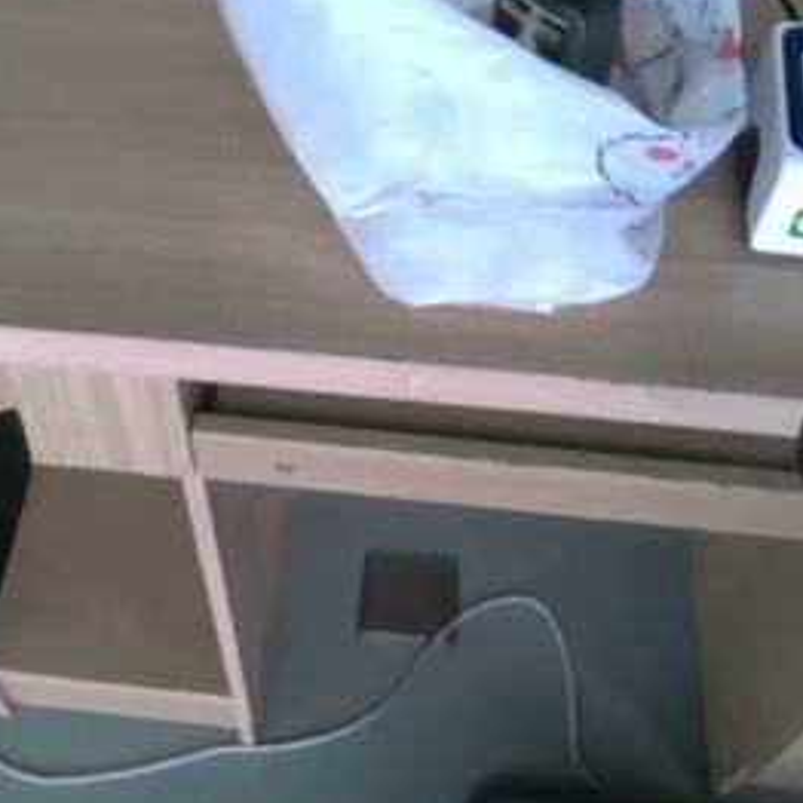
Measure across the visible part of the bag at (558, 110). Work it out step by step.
Physical span: about 22.7 cm
Edges: (271, 110), (743, 110)
Span in pixels = 743 - 271 = 472 px
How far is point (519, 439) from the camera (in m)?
0.59
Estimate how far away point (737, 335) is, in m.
0.51
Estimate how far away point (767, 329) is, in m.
0.51
